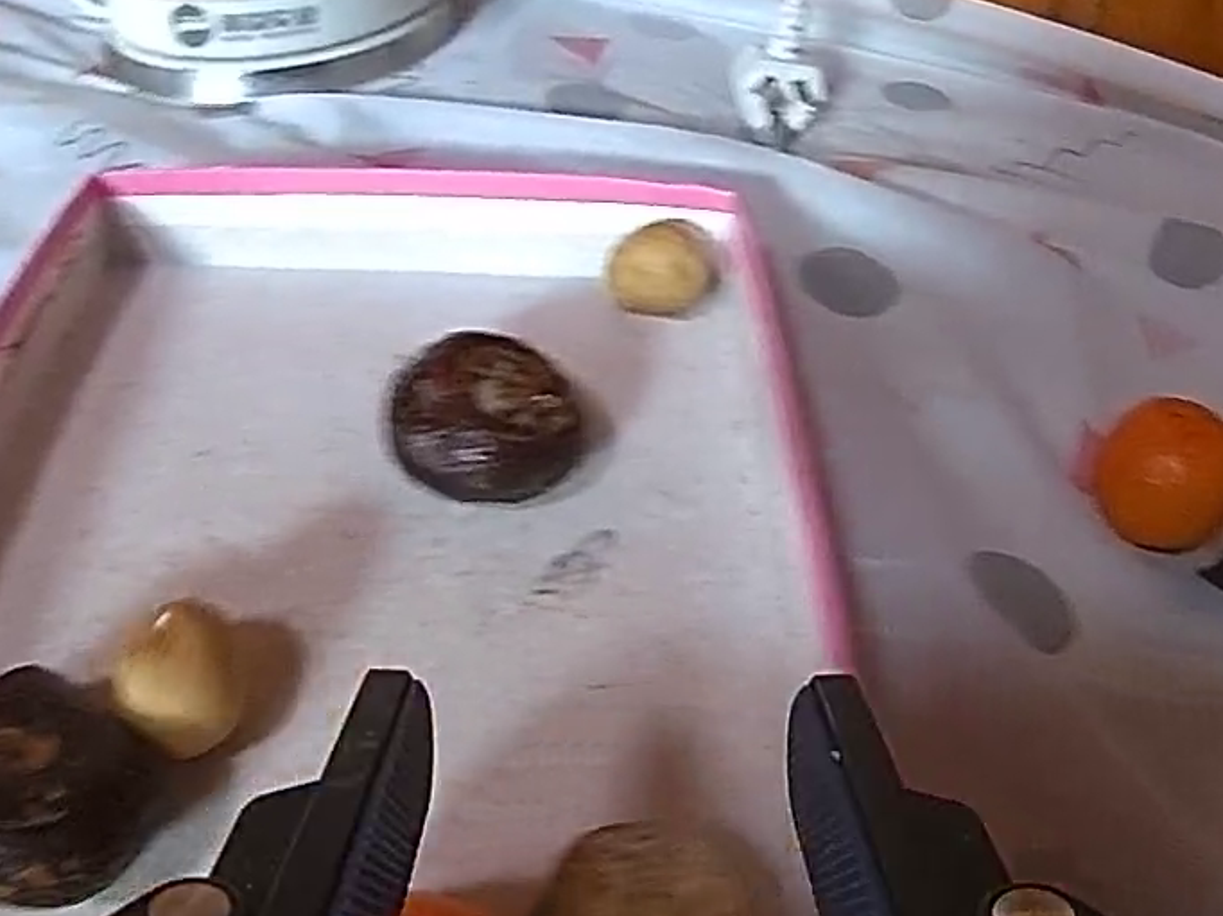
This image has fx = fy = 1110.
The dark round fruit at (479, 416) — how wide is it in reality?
42 mm.

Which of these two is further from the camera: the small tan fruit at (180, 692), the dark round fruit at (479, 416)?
The dark round fruit.

